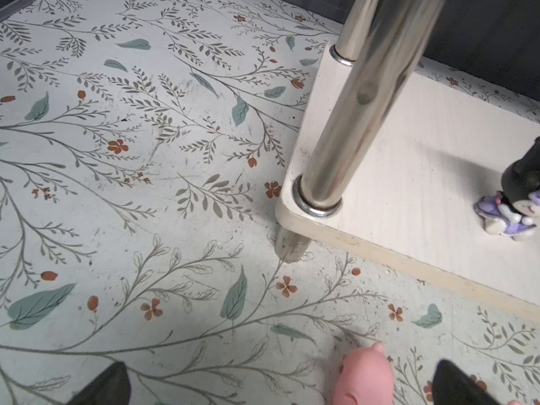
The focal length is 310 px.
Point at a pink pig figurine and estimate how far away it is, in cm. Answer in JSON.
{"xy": [366, 381], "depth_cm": 17.0}
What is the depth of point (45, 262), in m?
0.18
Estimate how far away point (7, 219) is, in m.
0.19
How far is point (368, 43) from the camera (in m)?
0.11
